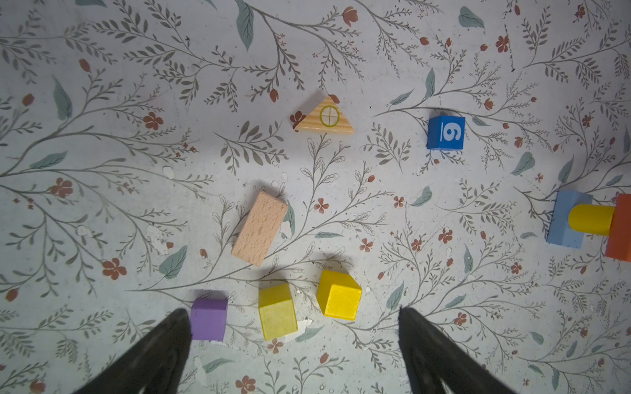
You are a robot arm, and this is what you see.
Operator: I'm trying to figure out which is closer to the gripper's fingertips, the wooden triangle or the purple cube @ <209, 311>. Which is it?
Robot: purple cube
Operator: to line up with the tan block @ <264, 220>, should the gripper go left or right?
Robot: left
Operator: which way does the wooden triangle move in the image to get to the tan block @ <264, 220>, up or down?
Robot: down
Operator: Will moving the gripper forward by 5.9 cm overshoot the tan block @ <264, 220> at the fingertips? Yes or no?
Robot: no
